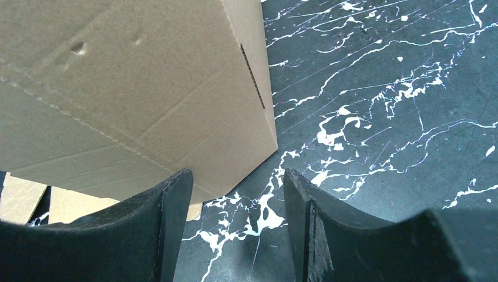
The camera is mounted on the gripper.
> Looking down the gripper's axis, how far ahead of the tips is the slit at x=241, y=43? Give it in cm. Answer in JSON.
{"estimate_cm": 2.5}
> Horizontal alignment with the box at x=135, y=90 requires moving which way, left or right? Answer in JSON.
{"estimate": "left"}
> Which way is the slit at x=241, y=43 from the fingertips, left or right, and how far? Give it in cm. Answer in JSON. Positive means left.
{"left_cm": -0.4}
